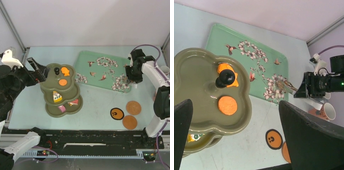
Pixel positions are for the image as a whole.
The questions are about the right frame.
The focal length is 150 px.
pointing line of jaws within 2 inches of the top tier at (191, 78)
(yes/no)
no
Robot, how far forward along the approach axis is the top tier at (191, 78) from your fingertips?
Still 0.125 metres.
